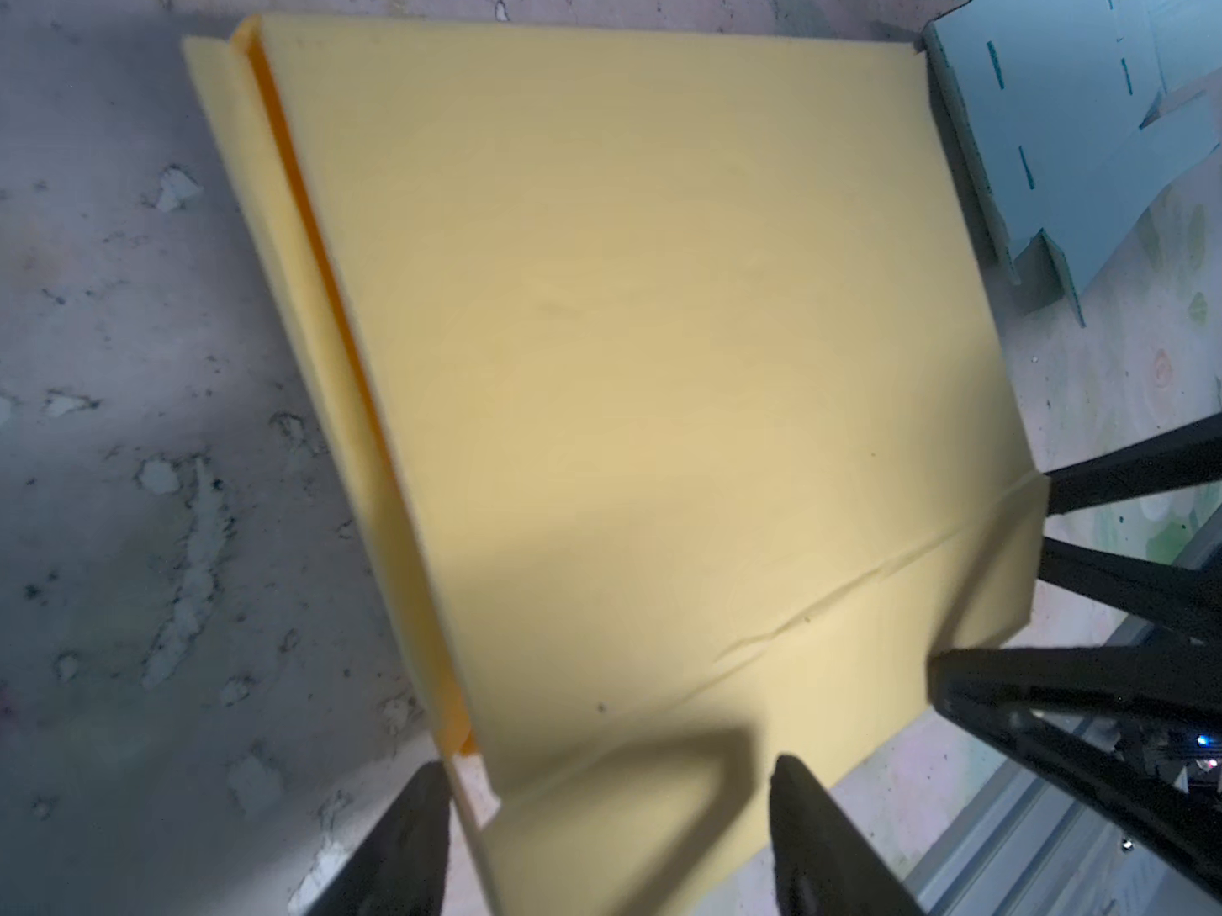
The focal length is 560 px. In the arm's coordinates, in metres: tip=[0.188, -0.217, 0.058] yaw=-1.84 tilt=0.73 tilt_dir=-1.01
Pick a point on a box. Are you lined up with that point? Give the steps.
Box: at (653, 345)
Going straight down, the gripper lands at: (602, 786)
Offset right in the image ≈ 0.005 m
Offset up in the image ≈ 0.068 m
Image right, in the arm's axes = (cos(yaw), sin(yaw)) = (cos(-1.84), sin(-1.84)) = (-0.266, -0.964)
Image up, in the arm's axes = (-sin(yaw), cos(yaw)) = (0.964, -0.266)
Move = offset right · image right + offset up · image up = 0.005 · (-0.266, -0.964) + 0.068 · (0.964, -0.266) = (0.064, -0.023) m
Goal = tip + move = (0.188, -0.217) + (0.064, -0.023) = (0.252, -0.240) m
Length of the move = √(0.064² + (-0.023)²) = 0.068 m
Lined up (within 0.02 m)? 0.068 ≥ 0.02, so no
